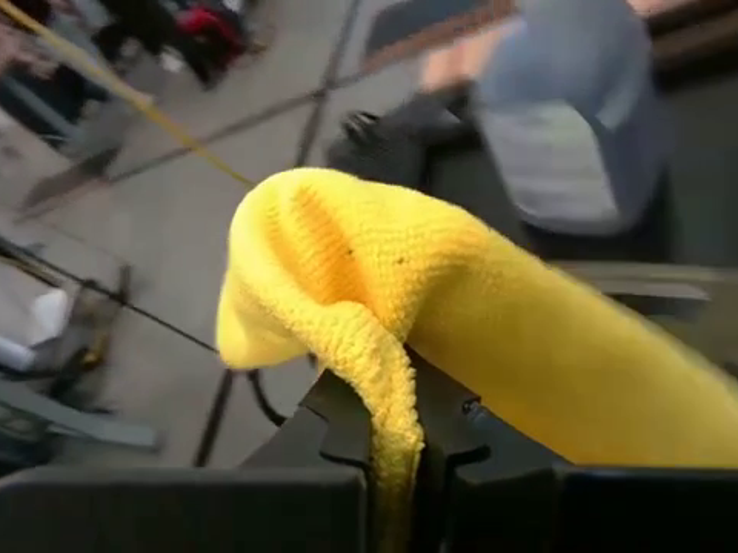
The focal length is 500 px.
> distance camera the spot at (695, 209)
The z-distance from the camera to the spot at (695, 209) is 12.8 inches.
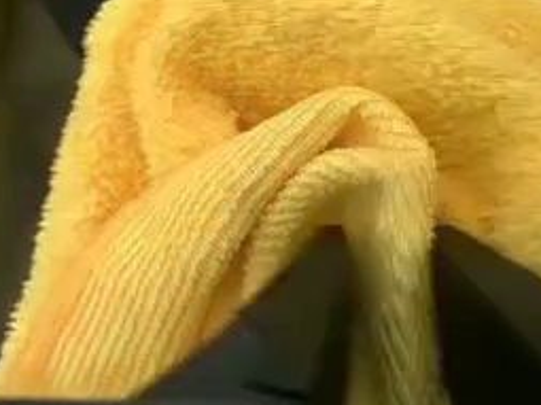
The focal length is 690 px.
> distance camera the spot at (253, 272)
The z-distance from the camera to the spot at (253, 272) is 3.8 inches.
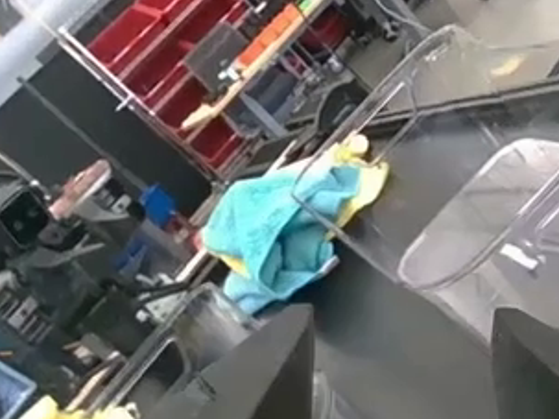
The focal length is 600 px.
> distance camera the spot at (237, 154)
The z-distance from the camera to the spot at (237, 154) is 152.3 inches.
